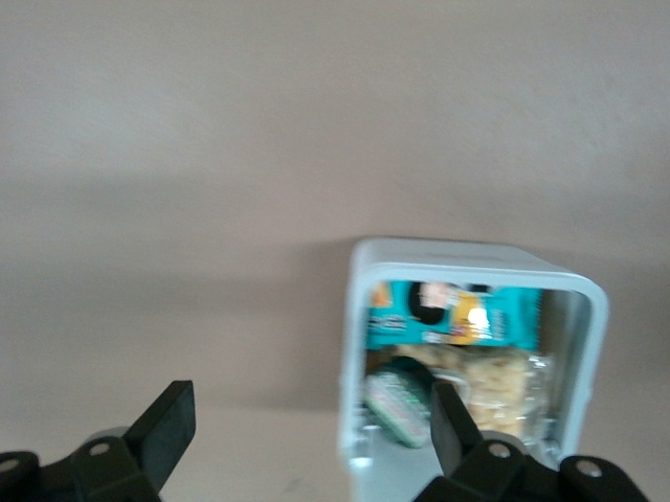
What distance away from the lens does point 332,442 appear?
0.39 m

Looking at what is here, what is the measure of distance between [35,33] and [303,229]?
0.850ft

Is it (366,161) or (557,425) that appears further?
(366,161)

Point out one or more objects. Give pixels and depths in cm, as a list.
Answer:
- bin (361,357): 24.5 cm
- teal wrapper (452,315): 24.5 cm

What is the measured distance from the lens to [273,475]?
40.3cm

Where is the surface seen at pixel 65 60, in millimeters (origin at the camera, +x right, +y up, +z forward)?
(-217, 156, 320)

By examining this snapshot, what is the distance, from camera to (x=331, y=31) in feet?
1.01

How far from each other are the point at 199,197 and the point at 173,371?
0.17 metres

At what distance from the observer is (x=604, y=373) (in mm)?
366

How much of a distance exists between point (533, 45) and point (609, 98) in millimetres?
74

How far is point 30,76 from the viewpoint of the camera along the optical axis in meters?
0.32

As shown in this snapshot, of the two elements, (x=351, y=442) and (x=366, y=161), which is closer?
(x=351, y=442)

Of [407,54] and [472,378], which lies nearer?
[472,378]

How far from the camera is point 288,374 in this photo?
377 mm

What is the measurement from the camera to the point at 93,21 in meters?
0.31

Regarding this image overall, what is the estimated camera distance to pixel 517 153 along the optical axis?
0.33m

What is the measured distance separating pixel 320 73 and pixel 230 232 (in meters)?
0.15

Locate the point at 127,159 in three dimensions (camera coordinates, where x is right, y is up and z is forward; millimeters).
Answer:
(-176, 80, 336)
